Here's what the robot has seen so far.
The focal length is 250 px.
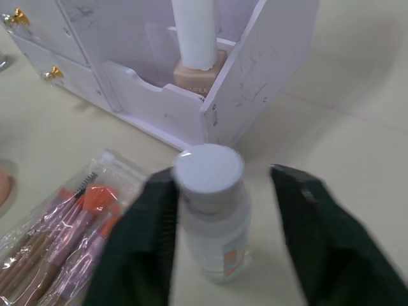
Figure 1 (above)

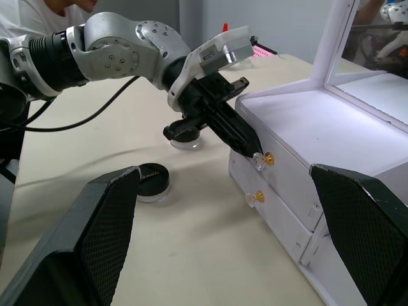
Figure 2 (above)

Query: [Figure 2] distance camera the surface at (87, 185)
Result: approx. 7.2 cm
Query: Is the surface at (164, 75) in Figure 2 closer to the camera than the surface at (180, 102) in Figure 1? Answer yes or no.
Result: no
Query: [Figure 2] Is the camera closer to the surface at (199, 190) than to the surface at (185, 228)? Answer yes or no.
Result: no
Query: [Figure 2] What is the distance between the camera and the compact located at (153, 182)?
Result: approx. 31.2 cm
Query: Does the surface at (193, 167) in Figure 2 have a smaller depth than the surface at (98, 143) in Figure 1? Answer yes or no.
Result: no
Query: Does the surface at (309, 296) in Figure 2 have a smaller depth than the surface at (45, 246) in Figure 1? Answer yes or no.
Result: no
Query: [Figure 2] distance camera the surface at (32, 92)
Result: approx. 26.6 cm
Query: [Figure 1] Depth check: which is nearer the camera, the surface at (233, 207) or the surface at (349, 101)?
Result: the surface at (233, 207)
